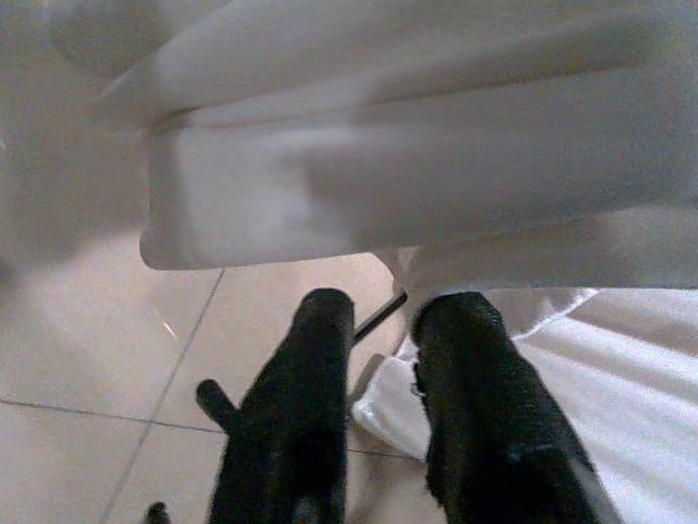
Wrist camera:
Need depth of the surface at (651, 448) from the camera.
542 mm.
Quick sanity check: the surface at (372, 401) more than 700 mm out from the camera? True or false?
True.
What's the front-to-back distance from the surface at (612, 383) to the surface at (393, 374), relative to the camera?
296 mm.
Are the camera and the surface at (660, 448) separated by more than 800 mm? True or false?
False.
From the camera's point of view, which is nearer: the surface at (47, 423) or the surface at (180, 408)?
The surface at (47, 423).
